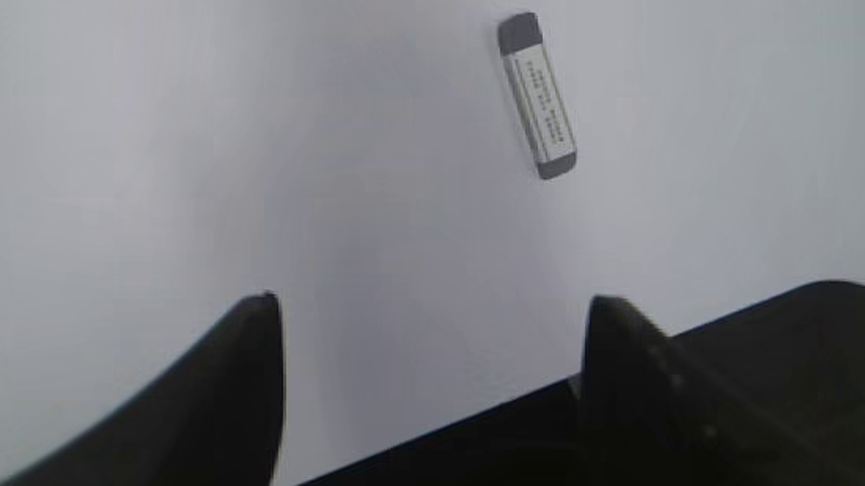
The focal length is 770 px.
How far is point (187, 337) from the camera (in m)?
0.279
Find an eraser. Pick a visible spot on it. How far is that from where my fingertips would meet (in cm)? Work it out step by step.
Where the fingertips would meet: at (432, 373), depth ≈ 12.0 cm
Eraser: at (521, 43), depth ≈ 28.9 cm
Ahead = object depth − fingertip depth = 28.9 − 12.0 = 16.9 cm
Right of the fingertips ≈ 3.7 cm
Down from the fingertips ≈ -7.3 cm
Distance = √(ahead² + right² + down²) = √(16.9² + 3.7² + (-7.3)²) = 18.8 cm
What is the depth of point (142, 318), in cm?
27.5
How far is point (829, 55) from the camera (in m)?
0.325
